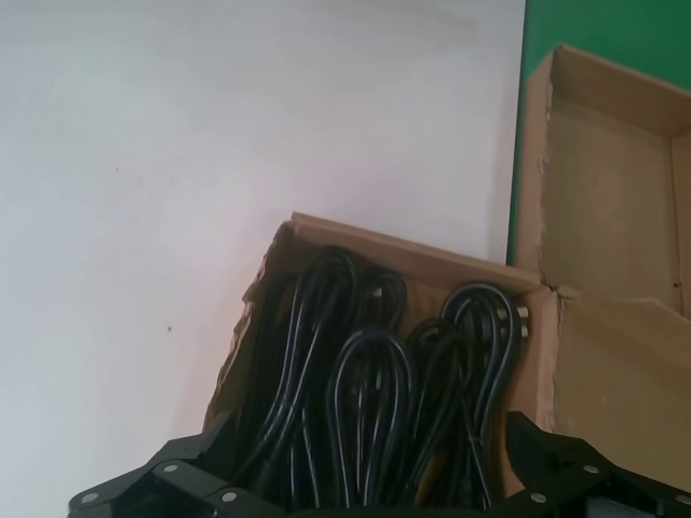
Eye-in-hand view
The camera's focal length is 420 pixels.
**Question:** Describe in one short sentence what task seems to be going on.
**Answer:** The gripper seems to be picking up or packing black cables at a cardboard box.

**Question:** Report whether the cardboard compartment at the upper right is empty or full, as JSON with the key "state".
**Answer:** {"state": "empty"}

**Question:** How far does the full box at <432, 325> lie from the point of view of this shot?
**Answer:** 28.7 cm

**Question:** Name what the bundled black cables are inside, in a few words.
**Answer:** An open cardboard box

